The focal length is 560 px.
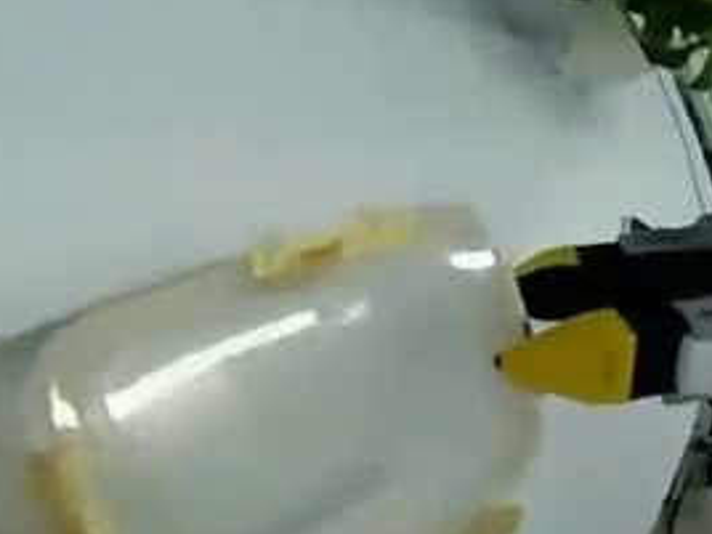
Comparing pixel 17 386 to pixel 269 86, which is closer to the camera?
pixel 17 386

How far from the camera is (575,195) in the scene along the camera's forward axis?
48.4cm

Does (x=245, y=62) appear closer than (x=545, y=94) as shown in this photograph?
Yes

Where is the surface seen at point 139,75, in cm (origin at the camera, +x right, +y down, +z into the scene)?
(-8.5, -8.1, 21.1)

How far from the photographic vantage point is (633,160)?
2.251 ft

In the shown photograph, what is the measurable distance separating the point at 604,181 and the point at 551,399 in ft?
0.957

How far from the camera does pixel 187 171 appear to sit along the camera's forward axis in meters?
0.215

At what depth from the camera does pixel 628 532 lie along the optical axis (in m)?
0.453

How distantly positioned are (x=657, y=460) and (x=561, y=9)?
46.2cm

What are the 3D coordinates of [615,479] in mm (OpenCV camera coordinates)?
(244, 175, 438)

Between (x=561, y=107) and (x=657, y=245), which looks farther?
(x=561, y=107)

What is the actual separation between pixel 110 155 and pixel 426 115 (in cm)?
21.0

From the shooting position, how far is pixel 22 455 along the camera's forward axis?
5.74 inches

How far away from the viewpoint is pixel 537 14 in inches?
19.65

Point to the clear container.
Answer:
[274, 421]

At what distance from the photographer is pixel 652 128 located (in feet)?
2.795

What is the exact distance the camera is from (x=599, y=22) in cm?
46.1

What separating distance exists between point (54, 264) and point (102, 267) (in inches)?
0.69
